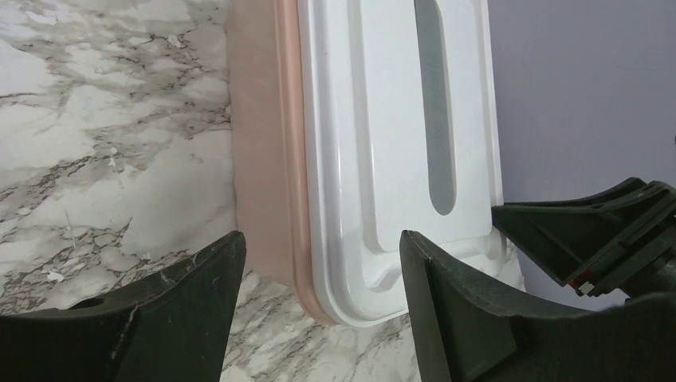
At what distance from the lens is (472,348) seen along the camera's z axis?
2.88 inches

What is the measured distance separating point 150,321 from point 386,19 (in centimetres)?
22.7

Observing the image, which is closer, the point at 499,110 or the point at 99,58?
the point at 99,58

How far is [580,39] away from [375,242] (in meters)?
0.55

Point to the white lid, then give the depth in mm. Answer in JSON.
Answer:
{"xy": [375, 135], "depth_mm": 212}

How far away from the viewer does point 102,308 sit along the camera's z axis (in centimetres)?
6.7

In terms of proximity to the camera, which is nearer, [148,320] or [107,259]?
[148,320]

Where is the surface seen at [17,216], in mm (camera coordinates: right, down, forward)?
(-209, 14, 220)

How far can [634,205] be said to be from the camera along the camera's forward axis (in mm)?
245

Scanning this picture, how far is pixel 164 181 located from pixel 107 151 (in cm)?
4.5

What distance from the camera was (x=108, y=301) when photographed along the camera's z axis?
74 millimetres

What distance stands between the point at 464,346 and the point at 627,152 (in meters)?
0.61

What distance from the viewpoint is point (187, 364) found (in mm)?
89

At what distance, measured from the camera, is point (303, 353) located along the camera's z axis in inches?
13.50

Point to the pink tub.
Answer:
(259, 151)

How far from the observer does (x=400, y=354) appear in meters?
0.43

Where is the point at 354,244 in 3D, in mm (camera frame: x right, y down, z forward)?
(7, 28, 193)

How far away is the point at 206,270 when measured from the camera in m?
0.10

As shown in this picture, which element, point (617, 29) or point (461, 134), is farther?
point (617, 29)
